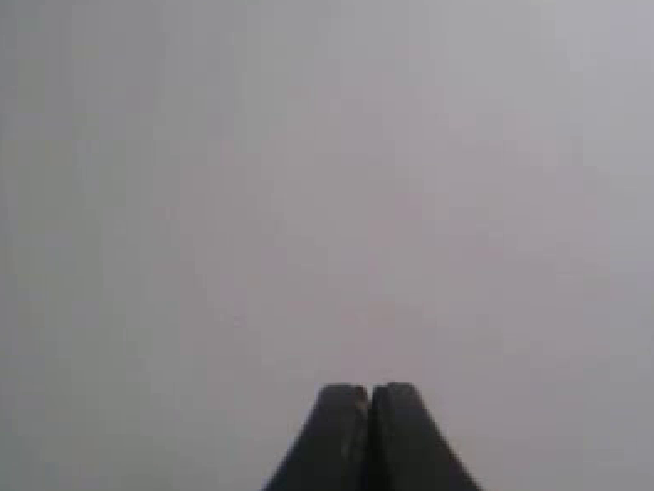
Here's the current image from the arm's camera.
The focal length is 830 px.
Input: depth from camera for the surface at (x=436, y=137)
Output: ~379 millimetres
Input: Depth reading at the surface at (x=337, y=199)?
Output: ~381 millimetres
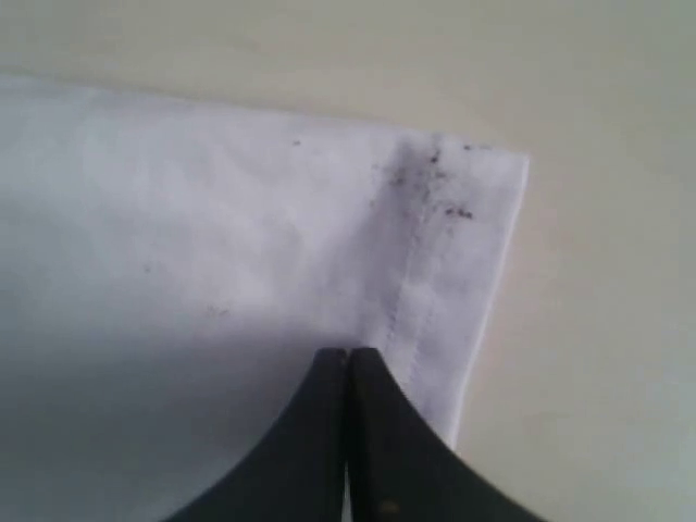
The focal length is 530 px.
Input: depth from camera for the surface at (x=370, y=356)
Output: ~112 millimetres
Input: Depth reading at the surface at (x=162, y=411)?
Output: ~128 millimetres
